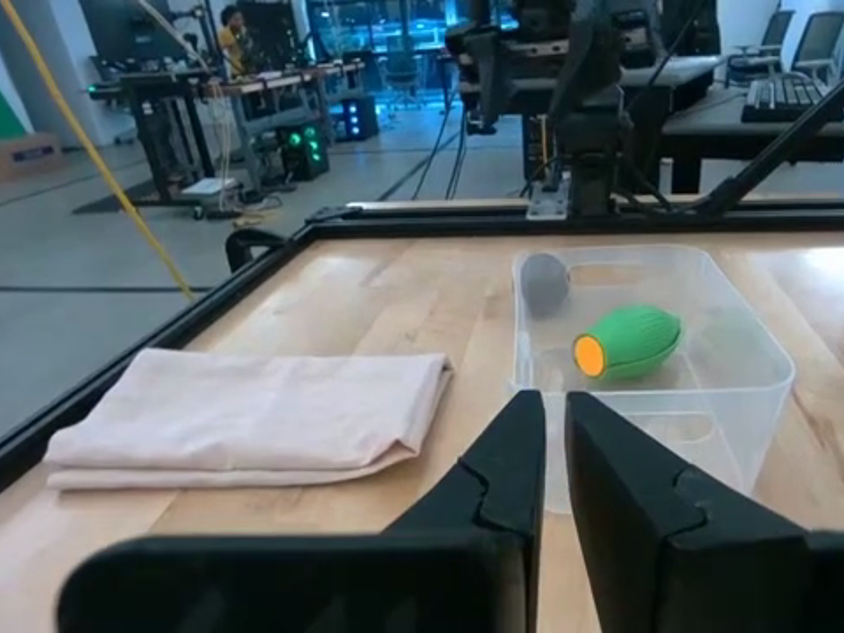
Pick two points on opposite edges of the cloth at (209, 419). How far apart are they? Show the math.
Real size ≈ 22.0 cm
Edge pixels: (87, 419), (431, 419)
Size in pixels = 431 − 87 = 344 px
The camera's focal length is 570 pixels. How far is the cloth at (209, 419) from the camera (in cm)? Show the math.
Distance = focal length × real size ÷ size in pixels = 570 × 22.0 ÷ 344 = 36.5 cm
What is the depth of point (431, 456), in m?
0.347
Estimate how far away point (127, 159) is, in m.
4.832
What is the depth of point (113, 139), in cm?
484.8
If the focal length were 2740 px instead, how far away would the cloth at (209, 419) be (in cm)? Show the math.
Distance = focal length × real size ÷ size in pixels = 2740 × 22.0 ÷ 344 = 175.2 cm
